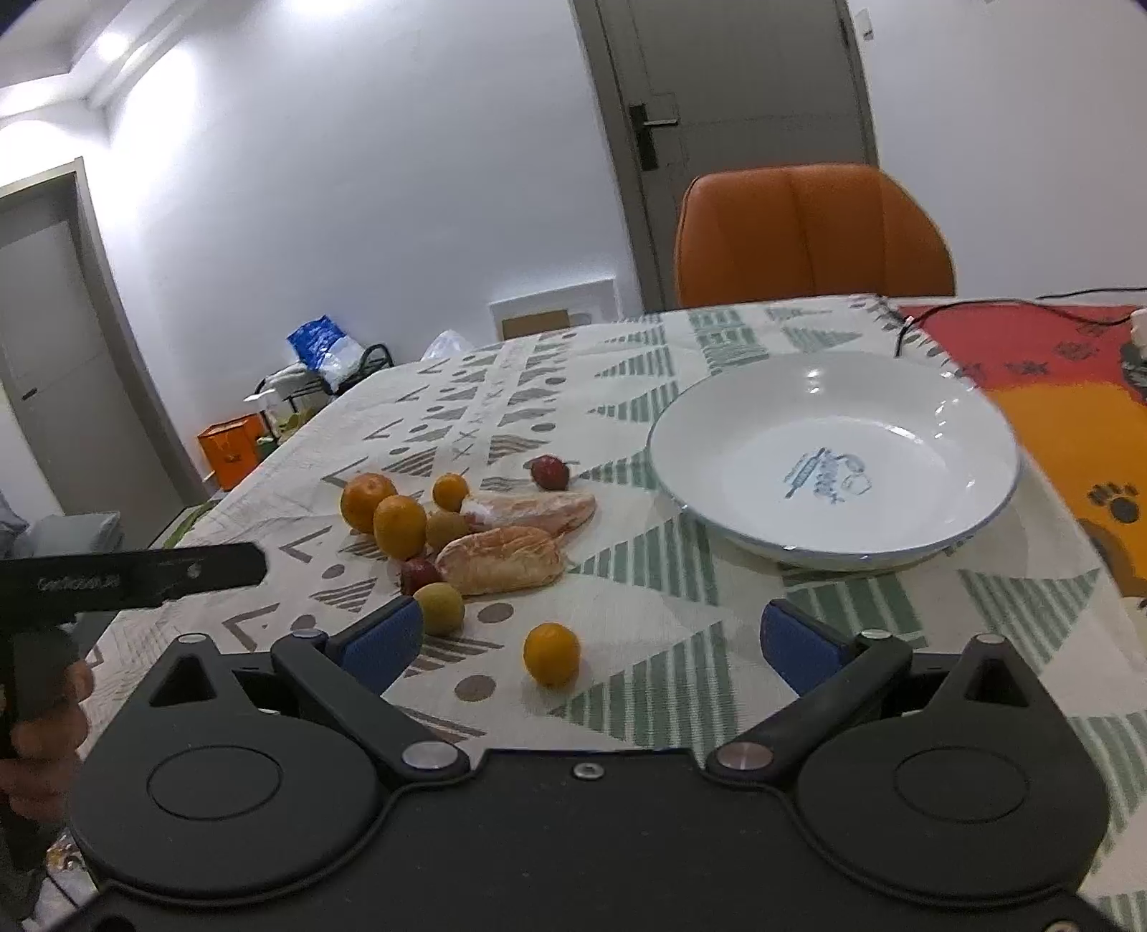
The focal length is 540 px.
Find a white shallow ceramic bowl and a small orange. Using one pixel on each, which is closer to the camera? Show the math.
White shallow ceramic bowl: pixel (826, 461), depth ≈ 29.1 cm
Small orange: pixel (551, 652), depth ≈ 20.7 cm
Compare the depths: 20.7 < 29.1
Answer: small orange
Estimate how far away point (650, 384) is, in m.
0.436
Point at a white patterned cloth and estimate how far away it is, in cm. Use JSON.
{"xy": [663, 603], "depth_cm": 23.7}
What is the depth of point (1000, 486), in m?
0.192
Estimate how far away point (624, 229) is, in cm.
162.4
